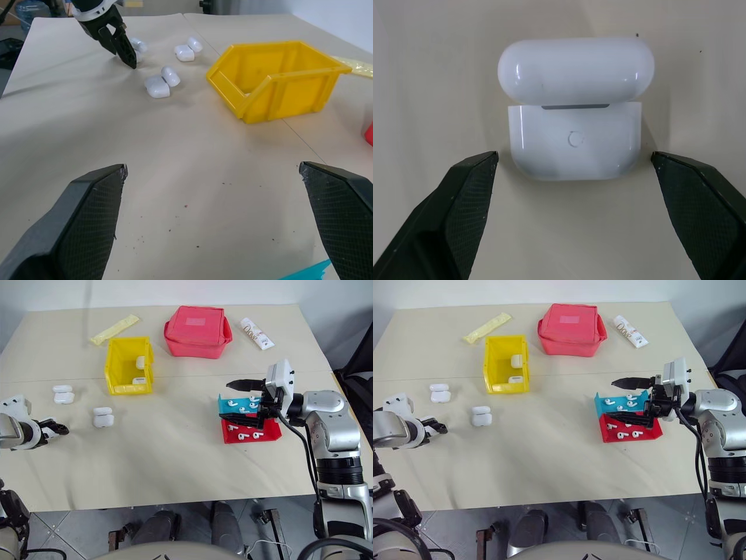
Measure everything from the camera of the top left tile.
Width across the bin at (277, 77), please. Reply in plain English.
Answer: The estimated width of the bin at (277, 77) is 7.5 inches.
